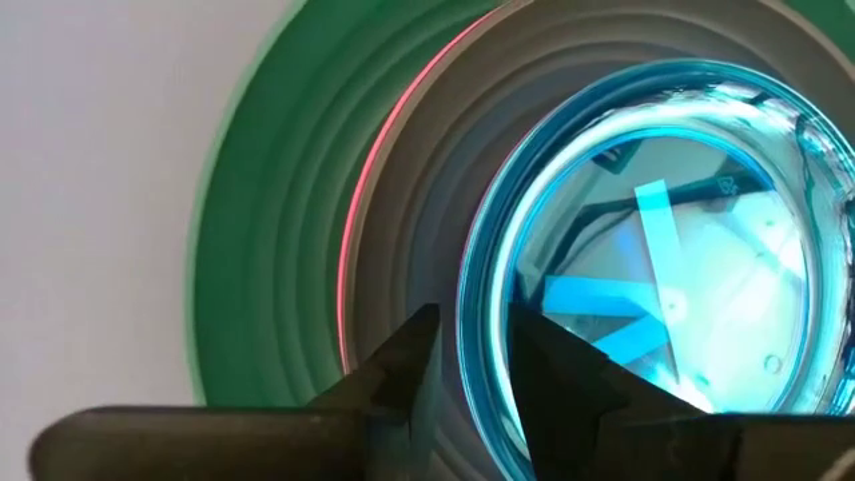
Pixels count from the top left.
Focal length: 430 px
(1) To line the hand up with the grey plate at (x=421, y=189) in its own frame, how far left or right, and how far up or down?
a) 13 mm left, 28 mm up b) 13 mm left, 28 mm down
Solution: a)
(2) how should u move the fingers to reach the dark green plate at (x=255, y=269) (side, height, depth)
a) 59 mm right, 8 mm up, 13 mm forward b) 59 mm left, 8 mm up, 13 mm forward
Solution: b)
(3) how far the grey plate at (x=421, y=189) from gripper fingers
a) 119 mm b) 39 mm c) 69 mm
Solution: b)
